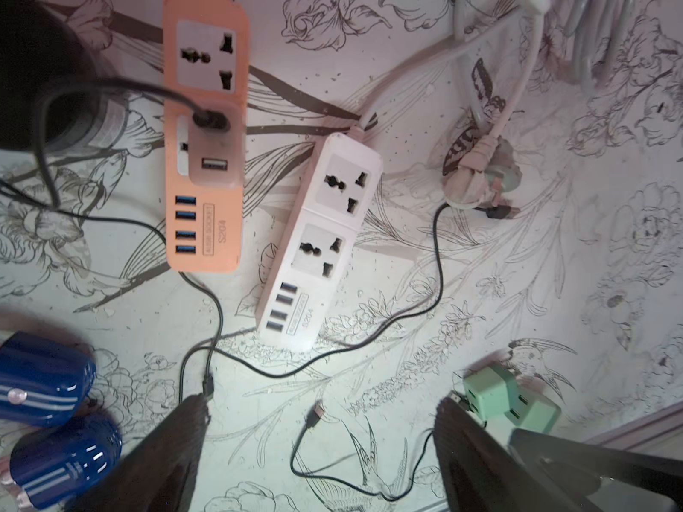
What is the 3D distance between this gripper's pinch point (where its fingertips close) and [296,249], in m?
0.130

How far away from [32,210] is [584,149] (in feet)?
1.564

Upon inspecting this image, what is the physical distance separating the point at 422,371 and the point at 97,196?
327mm

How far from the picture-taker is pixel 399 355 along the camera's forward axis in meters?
0.302

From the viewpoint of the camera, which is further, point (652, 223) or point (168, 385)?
point (652, 223)

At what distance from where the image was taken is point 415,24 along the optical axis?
0.746 ft

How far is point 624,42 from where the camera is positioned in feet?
0.945

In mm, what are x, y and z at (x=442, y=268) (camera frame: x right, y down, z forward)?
(99, 11, 291)

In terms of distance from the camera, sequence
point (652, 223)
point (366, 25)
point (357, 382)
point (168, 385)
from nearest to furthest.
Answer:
point (366, 25), point (168, 385), point (357, 382), point (652, 223)

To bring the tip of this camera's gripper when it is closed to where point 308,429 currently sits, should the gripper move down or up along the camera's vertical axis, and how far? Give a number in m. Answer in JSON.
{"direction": "down", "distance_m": 0.116}

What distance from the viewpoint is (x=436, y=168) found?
10.34 inches

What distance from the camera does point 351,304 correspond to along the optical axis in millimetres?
272

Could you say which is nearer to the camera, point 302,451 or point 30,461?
point 30,461

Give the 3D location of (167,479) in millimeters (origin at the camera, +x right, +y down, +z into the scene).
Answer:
(-44, 53, 71)

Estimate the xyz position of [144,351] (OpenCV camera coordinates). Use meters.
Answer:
(-0.163, 0.073, 0.227)

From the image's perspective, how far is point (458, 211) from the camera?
280mm

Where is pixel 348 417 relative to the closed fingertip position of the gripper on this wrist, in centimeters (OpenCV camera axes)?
(1.3, 10.8, 20.7)

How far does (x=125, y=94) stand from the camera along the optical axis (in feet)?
0.596

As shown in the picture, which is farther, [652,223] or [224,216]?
[652,223]

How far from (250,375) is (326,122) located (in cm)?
21.6

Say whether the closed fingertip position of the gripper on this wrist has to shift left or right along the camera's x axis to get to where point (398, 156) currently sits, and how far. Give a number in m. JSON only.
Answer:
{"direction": "right", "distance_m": 0.055}

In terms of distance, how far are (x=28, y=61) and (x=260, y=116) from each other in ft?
0.401

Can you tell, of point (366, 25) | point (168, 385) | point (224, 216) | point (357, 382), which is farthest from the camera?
point (357, 382)

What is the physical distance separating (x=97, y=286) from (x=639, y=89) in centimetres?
52.4

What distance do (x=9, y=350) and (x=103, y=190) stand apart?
0.381ft

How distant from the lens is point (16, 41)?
11.9 cm

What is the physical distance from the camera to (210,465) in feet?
0.888
